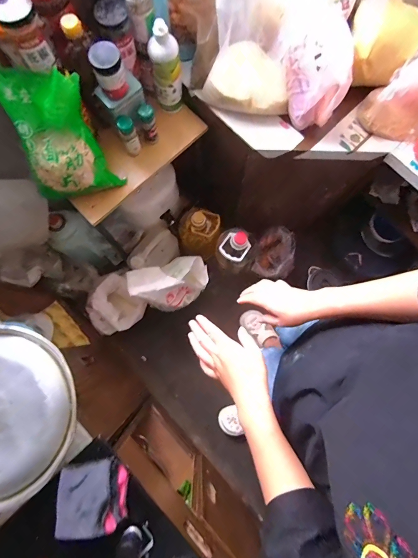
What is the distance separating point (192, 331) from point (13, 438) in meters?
0.353

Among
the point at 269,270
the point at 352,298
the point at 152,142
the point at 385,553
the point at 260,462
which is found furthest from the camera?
the point at 269,270

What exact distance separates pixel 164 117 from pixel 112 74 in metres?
0.199

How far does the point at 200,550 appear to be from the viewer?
0.659m

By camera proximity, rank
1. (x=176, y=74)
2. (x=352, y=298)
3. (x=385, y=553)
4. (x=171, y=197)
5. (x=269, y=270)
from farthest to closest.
(x=269, y=270) > (x=171, y=197) > (x=176, y=74) > (x=352, y=298) > (x=385, y=553)

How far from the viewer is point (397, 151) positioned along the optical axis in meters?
0.727

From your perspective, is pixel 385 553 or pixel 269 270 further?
pixel 269 270

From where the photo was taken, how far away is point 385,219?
3.459ft

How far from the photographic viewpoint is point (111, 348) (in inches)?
50.18

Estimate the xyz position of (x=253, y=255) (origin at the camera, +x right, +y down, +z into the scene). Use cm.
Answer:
(19.2, -10.1, 126.7)

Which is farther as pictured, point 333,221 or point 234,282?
point 234,282

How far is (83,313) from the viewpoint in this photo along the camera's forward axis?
1.281 metres

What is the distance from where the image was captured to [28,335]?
20.77 inches

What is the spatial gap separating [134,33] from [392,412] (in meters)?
0.817

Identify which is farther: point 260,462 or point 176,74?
point 176,74

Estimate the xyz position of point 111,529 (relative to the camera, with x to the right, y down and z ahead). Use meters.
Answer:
(-0.162, 0.418, 0.485)

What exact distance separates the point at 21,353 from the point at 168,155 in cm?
58.7

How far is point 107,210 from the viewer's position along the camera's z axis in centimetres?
76.0

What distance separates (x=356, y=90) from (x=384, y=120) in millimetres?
110

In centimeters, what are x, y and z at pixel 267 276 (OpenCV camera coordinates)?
(24.6, -1.1, 122.3)

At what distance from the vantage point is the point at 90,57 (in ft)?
1.831

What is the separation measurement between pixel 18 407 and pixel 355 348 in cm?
55.3

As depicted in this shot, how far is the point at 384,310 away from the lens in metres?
0.387
